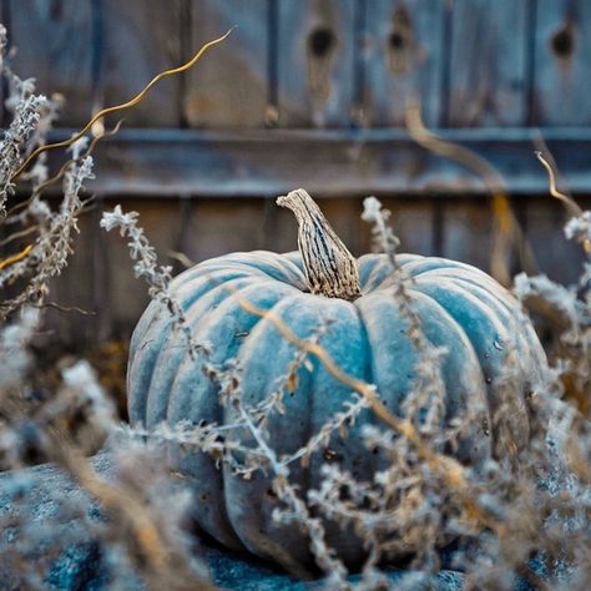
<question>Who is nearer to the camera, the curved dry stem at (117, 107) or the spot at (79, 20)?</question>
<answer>the curved dry stem at (117, 107)</answer>
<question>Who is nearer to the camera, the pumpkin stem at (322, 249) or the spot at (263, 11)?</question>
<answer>the pumpkin stem at (322, 249)</answer>
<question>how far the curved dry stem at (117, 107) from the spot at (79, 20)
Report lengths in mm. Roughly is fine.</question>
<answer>556 millimetres</answer>
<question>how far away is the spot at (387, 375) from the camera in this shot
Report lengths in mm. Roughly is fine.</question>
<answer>877 millimetres</answer>
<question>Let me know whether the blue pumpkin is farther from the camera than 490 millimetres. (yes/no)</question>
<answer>yes</answer>
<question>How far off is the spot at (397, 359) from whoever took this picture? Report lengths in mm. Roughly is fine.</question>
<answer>880 millimetres</answer>
